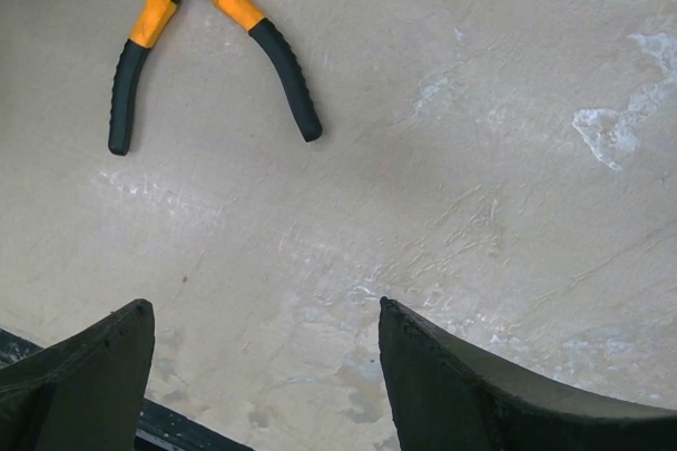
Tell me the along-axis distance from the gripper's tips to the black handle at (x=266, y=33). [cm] ~13.6 centimeters.
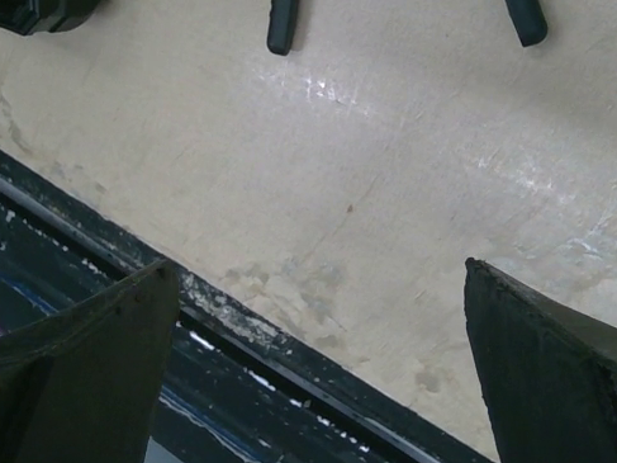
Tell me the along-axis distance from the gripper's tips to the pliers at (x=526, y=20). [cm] ~8.9 centimeters.
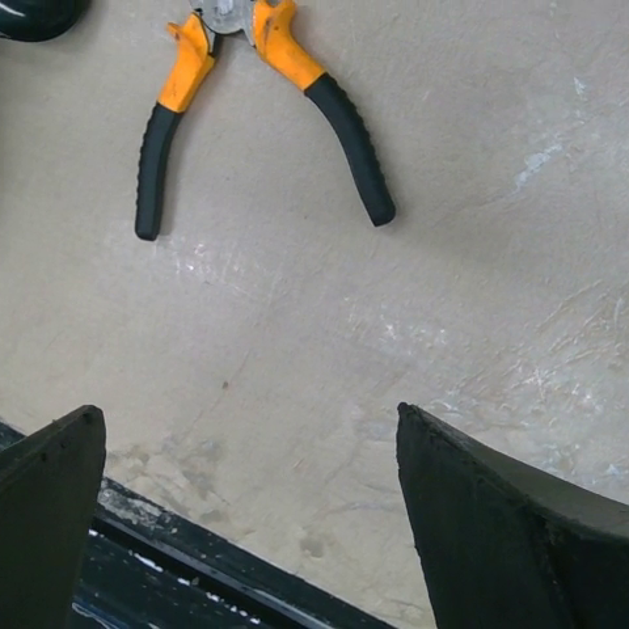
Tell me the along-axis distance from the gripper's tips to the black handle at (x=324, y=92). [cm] ~12.3 centimeters.
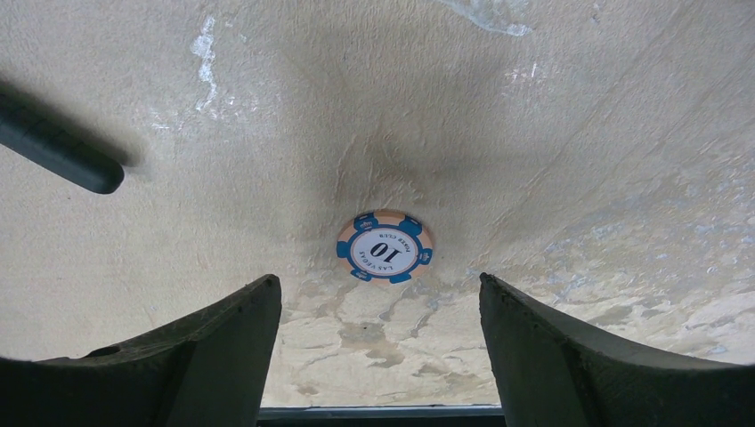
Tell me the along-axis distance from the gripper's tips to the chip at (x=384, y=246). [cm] ~1.9 centimeters.
